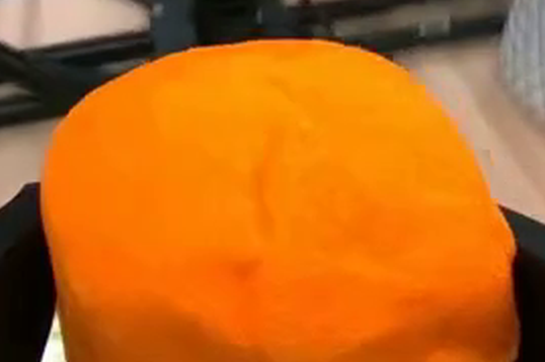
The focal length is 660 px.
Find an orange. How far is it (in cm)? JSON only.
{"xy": [276, 231], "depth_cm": 7.2}
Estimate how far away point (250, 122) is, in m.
0.08
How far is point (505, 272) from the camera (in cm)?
7.9
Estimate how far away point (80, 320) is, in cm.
7.7
